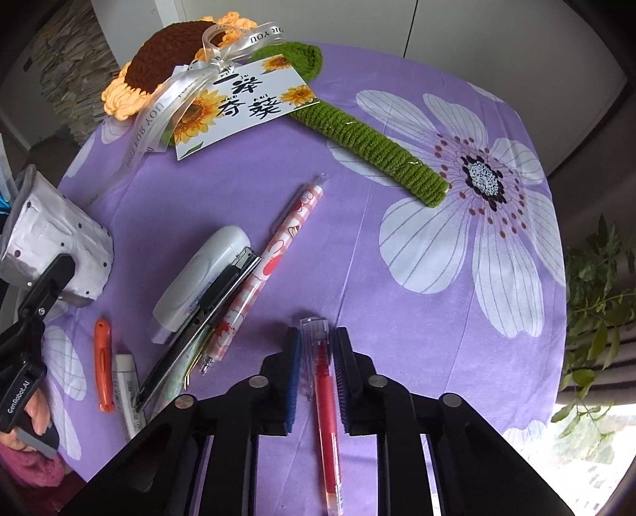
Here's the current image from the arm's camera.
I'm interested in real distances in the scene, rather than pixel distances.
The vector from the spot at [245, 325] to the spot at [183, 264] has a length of 5.7 centimetres.
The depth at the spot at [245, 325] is 13.0 centimetres.
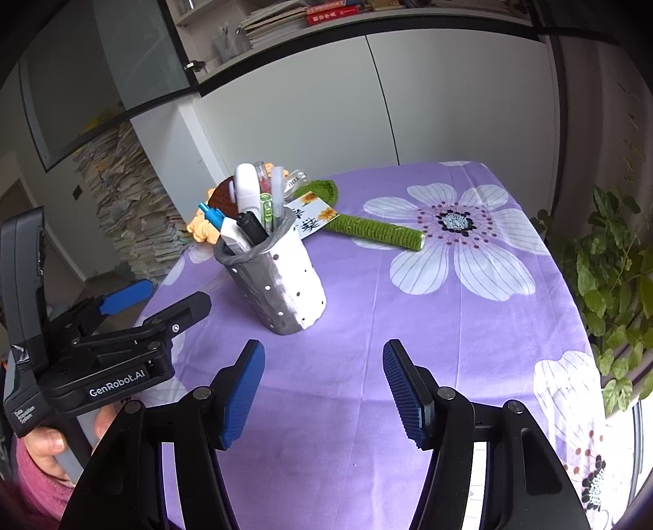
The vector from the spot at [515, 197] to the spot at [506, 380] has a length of 73.1 centimetres.
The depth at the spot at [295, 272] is 19.9 centimetres.
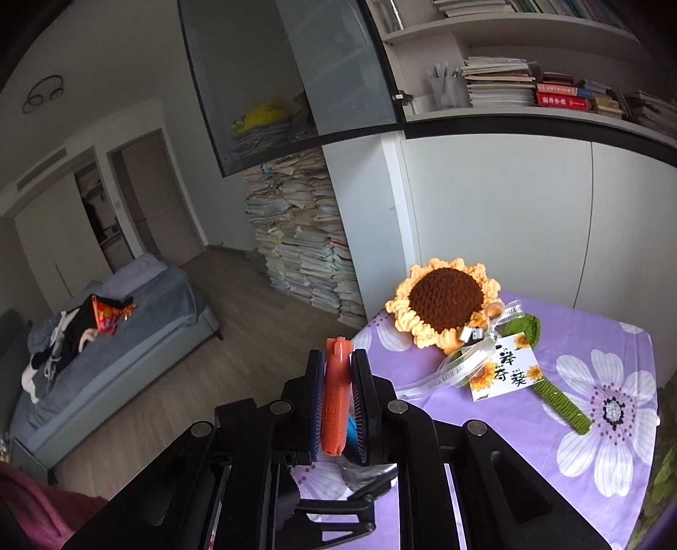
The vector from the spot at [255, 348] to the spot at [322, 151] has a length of 103.9 centimetres.
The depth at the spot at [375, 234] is 82.0 centimetres.
